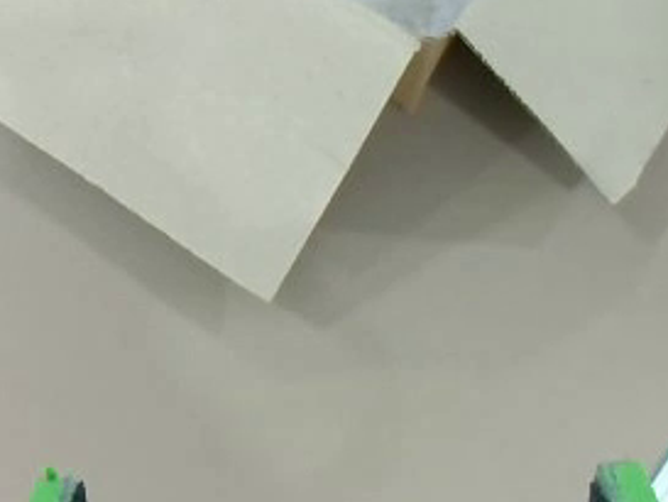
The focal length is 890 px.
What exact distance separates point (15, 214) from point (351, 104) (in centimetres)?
18.3

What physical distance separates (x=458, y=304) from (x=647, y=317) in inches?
3.63

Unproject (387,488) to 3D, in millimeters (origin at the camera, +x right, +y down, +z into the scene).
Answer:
(25, 109, 398)

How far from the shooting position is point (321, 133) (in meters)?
0.334

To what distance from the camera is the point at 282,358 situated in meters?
0.403

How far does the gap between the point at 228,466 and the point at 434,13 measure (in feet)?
0.753

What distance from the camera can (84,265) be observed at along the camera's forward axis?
0.407m

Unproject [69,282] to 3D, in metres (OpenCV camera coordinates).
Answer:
(-0.124, 0.015, 0.406)

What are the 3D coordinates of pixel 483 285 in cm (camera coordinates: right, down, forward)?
(6.9, 1.6, 40.6)

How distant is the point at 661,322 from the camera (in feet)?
1.329

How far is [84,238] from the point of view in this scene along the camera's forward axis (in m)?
0.408

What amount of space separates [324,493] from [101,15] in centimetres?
23.2

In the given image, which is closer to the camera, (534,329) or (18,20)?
(18,20)

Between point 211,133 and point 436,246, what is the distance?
0.121 metres

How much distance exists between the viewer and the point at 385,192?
41.0 cm

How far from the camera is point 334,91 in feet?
1.068

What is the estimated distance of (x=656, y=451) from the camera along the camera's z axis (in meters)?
0.400

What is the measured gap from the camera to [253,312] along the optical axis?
1.329ft

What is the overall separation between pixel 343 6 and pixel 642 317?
0.208 metres

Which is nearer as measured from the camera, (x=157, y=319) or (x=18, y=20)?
(x=18, y=20)
